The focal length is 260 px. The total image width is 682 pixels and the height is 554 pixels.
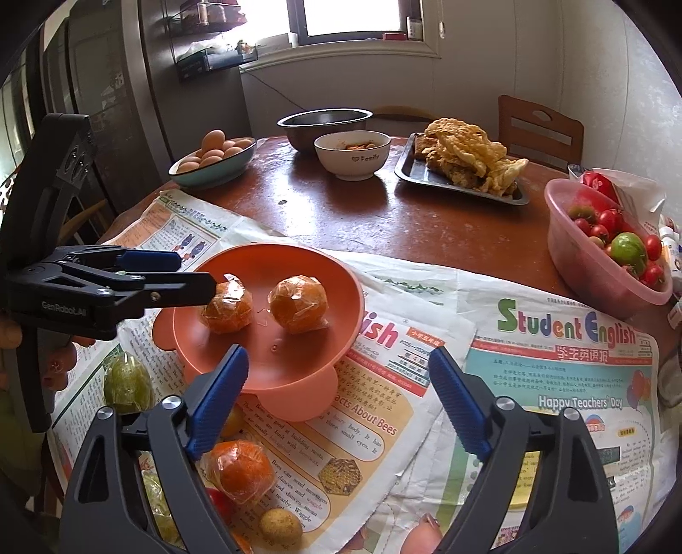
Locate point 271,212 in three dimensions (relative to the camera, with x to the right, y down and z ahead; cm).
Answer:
(-8.8, -9.2, 33.1)

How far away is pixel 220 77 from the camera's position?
776 mm

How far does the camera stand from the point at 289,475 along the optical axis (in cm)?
12.5

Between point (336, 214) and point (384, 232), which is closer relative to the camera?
point (384, 232)

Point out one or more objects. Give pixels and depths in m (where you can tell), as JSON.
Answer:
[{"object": "dish", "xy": [273, 375], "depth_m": 0.169}, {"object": "green fruit", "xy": [128, 384], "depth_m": 0.130}, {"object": "wooden chair", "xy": [541, 128]}, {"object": "white bowl", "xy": [354, 160], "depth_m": 0.326}, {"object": "steel bowl", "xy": [324, 124]}, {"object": "round brown table", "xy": [384, 222], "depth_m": 0.293}]

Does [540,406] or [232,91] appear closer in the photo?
[540,406]

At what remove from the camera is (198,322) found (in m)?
0.196

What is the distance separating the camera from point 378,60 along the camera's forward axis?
32.11 inches

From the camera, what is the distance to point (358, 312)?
0.174 m

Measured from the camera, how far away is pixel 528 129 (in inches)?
27.94

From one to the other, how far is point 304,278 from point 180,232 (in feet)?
0.833

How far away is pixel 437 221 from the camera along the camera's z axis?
289 mm

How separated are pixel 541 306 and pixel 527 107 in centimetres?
100.1

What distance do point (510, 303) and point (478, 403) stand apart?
0.525 feet

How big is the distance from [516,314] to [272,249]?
22.4 cm

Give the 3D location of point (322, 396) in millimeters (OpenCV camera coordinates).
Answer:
(-9, 64, 137)

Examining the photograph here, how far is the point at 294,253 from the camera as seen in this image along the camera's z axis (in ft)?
0.750

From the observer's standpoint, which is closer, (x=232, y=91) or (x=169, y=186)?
(x=169, y=186)
